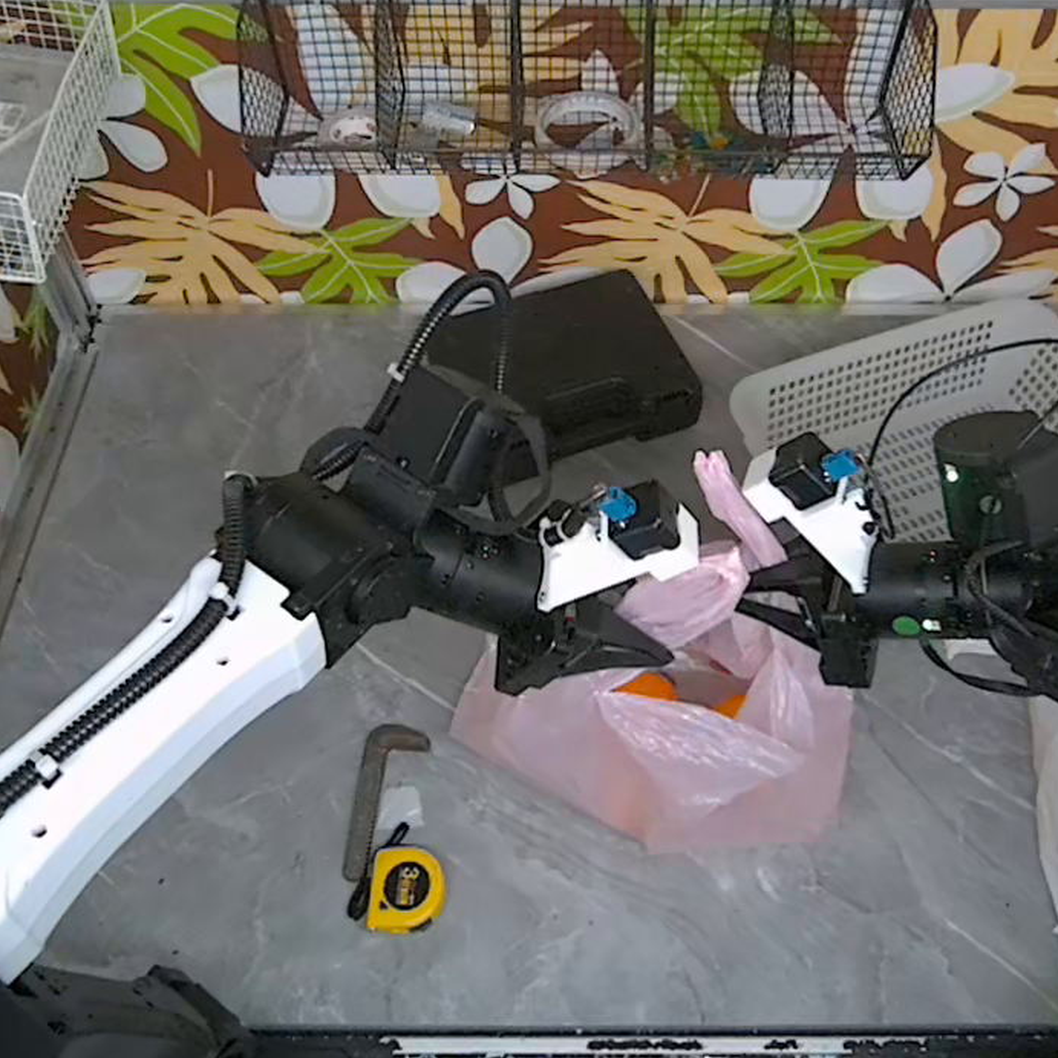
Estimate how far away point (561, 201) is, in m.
1.144
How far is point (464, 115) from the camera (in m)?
0.995
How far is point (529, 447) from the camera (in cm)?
104.8
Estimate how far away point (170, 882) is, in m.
0.854
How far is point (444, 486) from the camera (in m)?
0.584
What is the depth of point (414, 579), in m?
0.556
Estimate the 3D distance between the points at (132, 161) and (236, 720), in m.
0.791
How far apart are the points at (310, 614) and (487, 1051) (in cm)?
46.2
